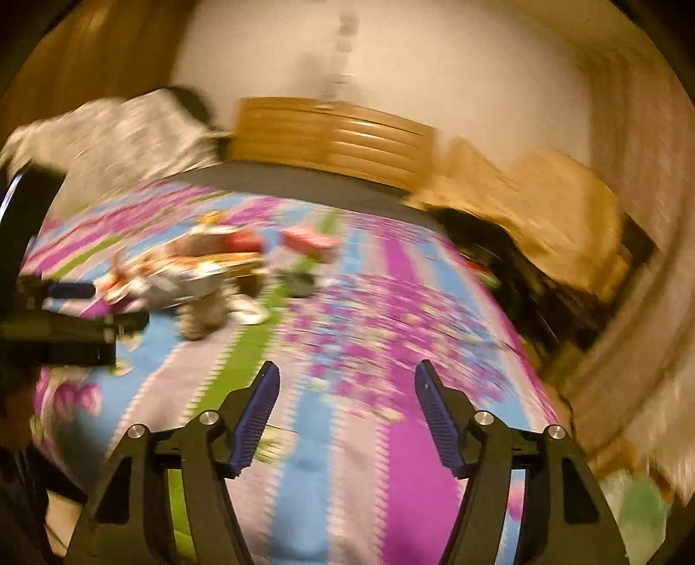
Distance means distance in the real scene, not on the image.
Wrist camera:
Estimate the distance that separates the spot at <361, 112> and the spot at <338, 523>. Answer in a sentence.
The direct distance between the spot at <361, 112> and the spot at <338, 523> works out to 1990 mm.

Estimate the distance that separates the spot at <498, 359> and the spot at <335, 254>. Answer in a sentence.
The direct distance between the spot at <498, 359> and the spot at <335, 254> works out to 390 mm.

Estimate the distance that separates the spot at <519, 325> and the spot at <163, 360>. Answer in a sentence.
The direct distance between the spot at <519, 325> and the spot at <163, 360> works out to 1742 mm.

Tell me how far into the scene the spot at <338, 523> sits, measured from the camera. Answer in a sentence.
Seen from the camera, the spot at <338, 523> lies at a depth of 148 mm.

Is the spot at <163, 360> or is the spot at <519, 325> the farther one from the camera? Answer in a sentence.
Between the spot at <163, 360> and the spot at <519, 325>, the one lying at greater depth is the spot at <519, 325>.

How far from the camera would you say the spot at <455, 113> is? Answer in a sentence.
The range from the camera to the spot at <455, 113> is 1463 mm.

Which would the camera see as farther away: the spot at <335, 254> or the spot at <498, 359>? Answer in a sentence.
For the spot at <335, 254> versus the spot at <498, 359>, the deeper object is the spot at <335, 254>.

